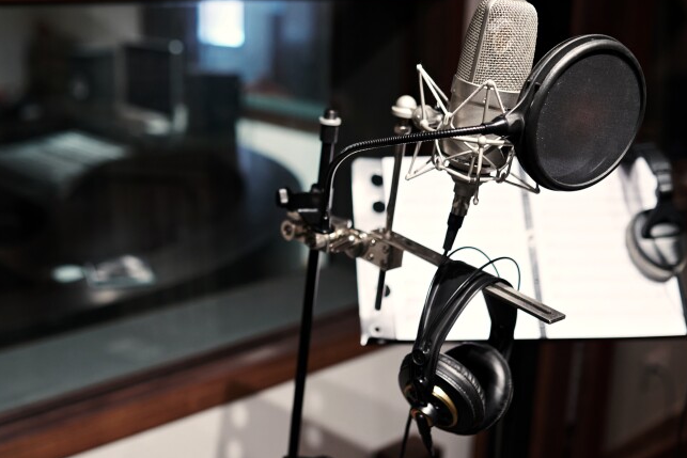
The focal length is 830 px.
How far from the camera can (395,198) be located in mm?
1079

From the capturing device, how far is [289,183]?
2107 mm

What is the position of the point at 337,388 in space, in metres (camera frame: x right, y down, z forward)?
(-0.02, 0.37, 1.94)

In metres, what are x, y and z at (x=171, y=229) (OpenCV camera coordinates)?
(-0.54, 0.00, 2.56)

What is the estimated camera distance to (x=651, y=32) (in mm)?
2041

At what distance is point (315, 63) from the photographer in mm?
2176

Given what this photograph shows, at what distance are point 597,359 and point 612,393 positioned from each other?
0.20m

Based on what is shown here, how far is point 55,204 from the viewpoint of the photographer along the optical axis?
2728mm

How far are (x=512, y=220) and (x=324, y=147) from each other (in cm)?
31

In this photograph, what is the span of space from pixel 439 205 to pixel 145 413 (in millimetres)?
767

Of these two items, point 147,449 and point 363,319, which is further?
point 147,449

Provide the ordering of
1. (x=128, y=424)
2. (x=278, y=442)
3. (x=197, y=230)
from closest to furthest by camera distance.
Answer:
1. (x=128, y=424)
2. (x=278, y=442)
3. (x=197, y=230)

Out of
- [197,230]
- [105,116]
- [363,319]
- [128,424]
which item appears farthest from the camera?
[105,116]

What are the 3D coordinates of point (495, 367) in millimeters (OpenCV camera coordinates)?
(174, 160, 967)

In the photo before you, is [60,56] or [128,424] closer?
[128,424]

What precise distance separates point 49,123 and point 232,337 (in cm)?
162

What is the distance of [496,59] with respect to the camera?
0.86 m

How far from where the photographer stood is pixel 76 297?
2.28 metres

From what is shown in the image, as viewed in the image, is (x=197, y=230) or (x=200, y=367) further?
(x=197, y=230)

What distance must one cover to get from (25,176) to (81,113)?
1.43 ft

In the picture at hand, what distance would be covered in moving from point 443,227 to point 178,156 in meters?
1.60

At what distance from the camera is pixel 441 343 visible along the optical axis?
0.89m

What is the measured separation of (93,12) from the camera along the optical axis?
9.34 ft
